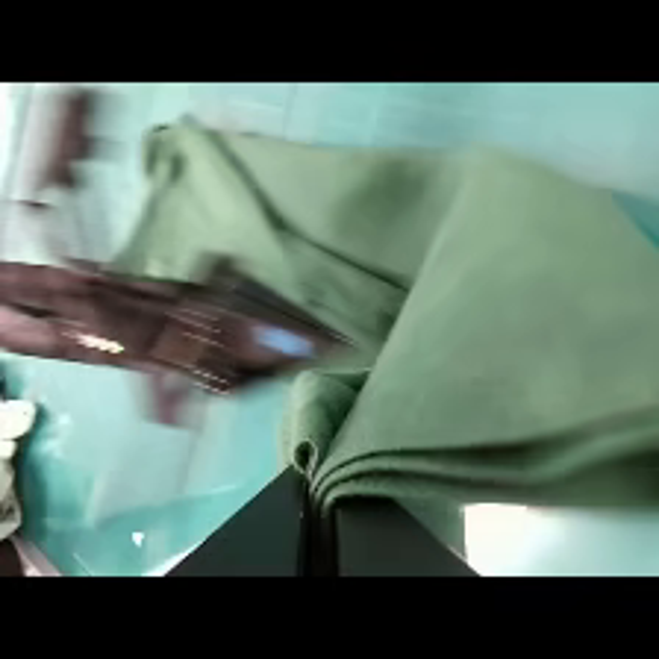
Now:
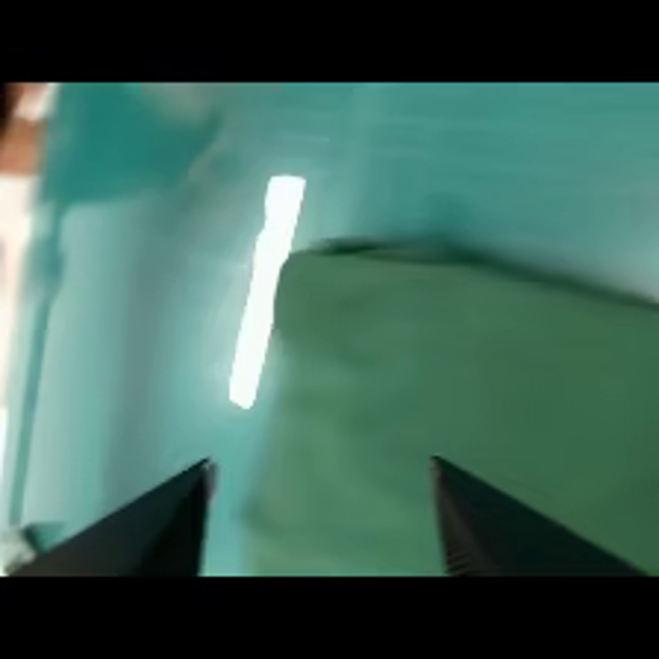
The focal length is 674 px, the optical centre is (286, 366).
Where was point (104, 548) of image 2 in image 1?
on the gripper
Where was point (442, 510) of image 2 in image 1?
on the gripper
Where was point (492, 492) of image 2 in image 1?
on the gripper
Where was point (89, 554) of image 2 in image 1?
on the gripper
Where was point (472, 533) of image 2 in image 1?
on the gripper
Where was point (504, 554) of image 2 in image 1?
on the gripper
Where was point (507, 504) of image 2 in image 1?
on the gripper
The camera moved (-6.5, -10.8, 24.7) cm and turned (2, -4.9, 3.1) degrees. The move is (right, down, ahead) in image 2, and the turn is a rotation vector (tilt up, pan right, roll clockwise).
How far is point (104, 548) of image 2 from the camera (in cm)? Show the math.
Match in image 1: it moves with the camera, so can't triangulate
Depth by eye ≈ 11.6 cm
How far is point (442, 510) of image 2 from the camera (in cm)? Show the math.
Match in image 1: it moves with the camera, so can't triangulate
Depth by eye ≈ 15.4 cm
